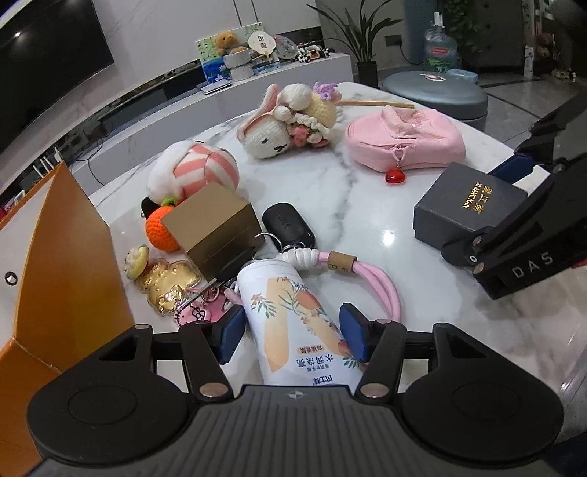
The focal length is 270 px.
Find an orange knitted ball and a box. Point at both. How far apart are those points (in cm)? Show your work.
Orange knitted ball: at (160, 237), depth ≈ 22.1 cm
Box: at (215, 224), depth ≈ 18.4 cm
Difference across the image ≈ 6.4 cm
Depth difference = 22.1 - 18.4 = 3.7 cm
Straight-line distance = √(difference across the image² + depth difference²) = √(6.4² + 3.7²) = 7.4 cm
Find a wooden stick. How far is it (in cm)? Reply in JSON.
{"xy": [349, 101], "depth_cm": 40.0}
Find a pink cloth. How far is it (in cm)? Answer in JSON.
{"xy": [394, 138], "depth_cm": 23.4}
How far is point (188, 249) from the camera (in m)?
0.17
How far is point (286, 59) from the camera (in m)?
1.28
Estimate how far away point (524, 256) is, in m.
0.08
